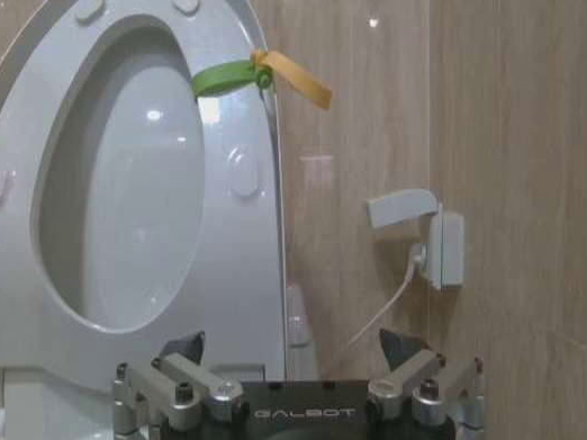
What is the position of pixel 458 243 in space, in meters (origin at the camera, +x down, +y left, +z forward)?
(0.030, -0.281, 0.638)

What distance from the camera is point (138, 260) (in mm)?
483

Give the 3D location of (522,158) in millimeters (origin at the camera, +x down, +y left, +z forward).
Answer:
(-59, -289, 475)

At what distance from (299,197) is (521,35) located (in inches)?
17.13

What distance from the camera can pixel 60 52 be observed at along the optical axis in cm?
47.0

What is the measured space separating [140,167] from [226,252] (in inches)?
7.22

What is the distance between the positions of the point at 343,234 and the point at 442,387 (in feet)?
2.114

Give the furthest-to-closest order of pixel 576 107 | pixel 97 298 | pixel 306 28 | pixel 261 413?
pixel 306 28
pixel 97 298
pixel 576 107
pixel 261 413

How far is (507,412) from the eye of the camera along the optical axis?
511mm

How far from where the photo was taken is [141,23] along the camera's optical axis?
48.9cm

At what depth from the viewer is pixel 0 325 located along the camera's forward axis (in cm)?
41.4

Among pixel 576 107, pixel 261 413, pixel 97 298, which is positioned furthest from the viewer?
pixel 97 298

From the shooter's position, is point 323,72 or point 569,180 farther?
point 323,72

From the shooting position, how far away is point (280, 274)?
40.0 cm

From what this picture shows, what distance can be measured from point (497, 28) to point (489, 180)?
160mm

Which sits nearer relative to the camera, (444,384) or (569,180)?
(444,384)

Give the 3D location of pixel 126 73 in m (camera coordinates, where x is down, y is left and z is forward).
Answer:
(-0.154, 0.234, 0.507)

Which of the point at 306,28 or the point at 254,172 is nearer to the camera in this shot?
the point at 254,172

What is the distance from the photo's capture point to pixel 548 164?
0.428 meters

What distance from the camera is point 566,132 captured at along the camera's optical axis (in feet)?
1.318

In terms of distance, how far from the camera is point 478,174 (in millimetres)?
590

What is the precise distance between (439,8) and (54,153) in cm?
68.8

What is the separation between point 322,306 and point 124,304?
1.378ft
